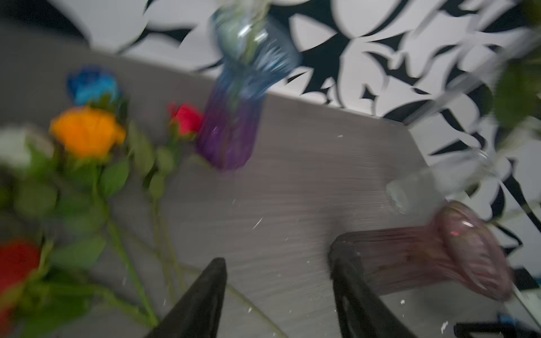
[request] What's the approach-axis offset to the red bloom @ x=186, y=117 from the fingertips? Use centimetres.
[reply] 27.2
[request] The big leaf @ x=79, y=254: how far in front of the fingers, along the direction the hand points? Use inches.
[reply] 3.9
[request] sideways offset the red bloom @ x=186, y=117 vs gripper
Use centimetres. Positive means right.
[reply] -15.9
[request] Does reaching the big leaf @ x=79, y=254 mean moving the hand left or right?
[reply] left
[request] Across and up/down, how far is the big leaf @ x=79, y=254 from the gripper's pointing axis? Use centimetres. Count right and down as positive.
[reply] (-24.3, 11.2)
